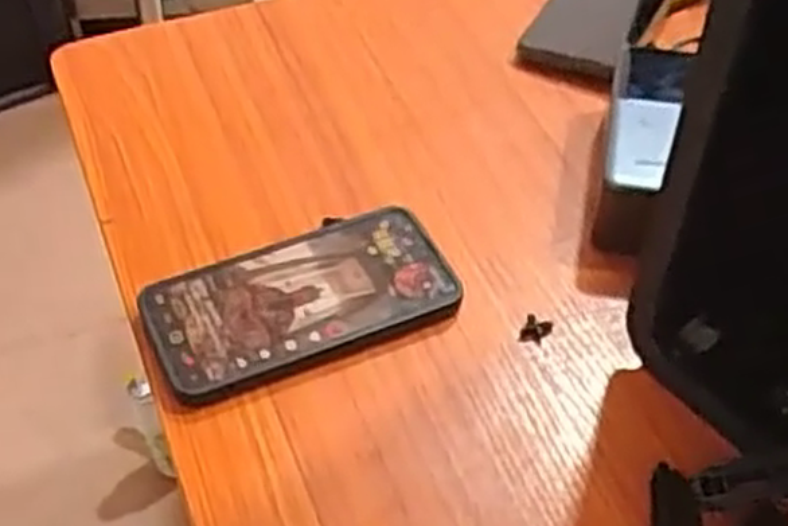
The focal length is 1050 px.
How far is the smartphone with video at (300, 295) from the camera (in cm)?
56.0
